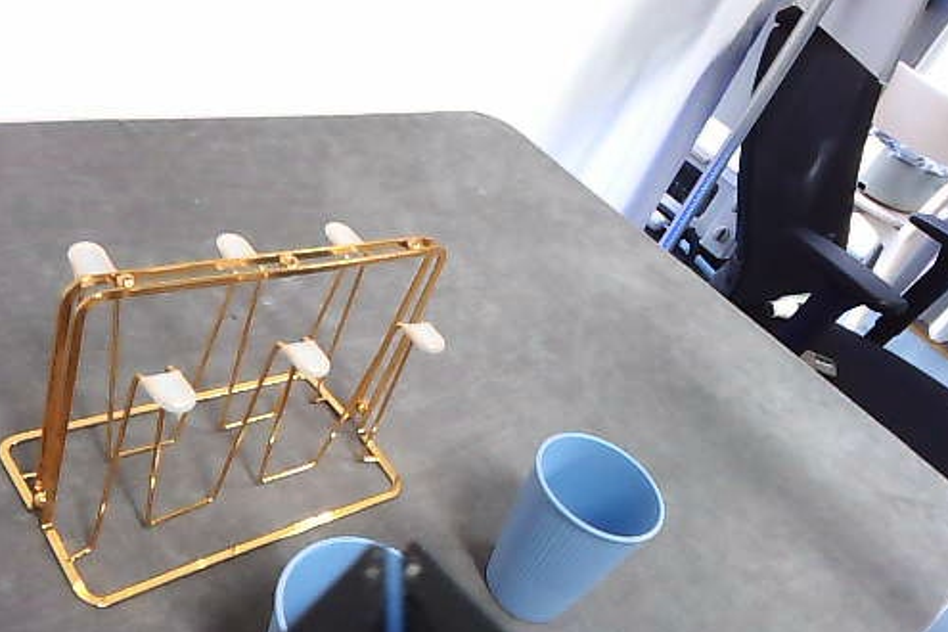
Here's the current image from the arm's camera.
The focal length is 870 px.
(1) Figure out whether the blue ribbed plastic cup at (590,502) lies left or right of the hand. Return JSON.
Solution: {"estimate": "right"}
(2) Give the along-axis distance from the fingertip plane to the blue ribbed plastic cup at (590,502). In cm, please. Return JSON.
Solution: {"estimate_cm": 38.3}
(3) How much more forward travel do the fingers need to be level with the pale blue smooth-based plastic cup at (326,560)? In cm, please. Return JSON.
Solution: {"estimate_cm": 24.4}
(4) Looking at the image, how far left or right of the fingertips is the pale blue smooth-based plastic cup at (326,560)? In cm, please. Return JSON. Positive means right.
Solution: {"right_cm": -3.2}
